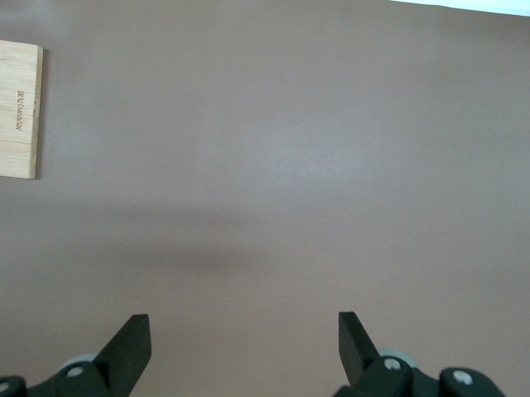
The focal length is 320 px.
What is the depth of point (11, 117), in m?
0.563
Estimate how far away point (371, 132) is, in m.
0.604
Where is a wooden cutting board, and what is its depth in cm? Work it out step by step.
Position in the image: (21, 59)
Edges: (21, 44), (21, 177)
Size in pixels = 177 - 44 = 133 px
Real size ~ 23.4 cm
Depth = focal length * real size / size in pixels = 320 * 23.4 / 133 = 56.3 cm
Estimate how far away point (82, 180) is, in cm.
59.0
